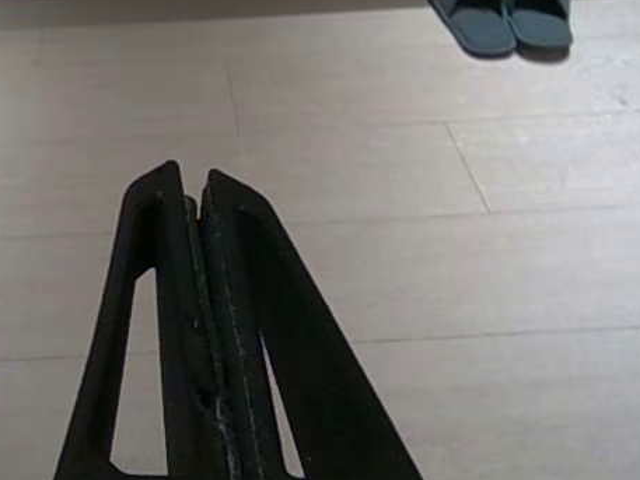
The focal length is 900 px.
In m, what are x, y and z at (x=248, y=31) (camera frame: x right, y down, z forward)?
(-0.118, -0.333, 1.447)

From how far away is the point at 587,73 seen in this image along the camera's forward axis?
1423 mm

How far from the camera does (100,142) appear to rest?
1.206m

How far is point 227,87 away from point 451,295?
48.3 cm

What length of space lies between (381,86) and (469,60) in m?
0.155

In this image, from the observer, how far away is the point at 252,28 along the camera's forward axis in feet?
4.775

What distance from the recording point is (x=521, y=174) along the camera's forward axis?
4.044 ft

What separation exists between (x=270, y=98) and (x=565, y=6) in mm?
515

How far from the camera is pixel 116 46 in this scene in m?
1.394

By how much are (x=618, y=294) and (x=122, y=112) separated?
0.670 m

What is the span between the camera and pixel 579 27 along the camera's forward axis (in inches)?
59.79

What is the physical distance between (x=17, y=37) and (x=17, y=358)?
680mm

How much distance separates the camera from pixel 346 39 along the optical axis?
145.1 centimetres

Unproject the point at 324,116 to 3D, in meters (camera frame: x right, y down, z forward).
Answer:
(0.000, -0.172, 1.292)

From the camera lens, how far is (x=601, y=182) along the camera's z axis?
4.036ft

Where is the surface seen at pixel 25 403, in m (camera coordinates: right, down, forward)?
(-0.297, 0.167, 0.879)

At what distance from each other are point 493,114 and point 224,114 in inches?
14.60

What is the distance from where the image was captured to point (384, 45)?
144.3cm
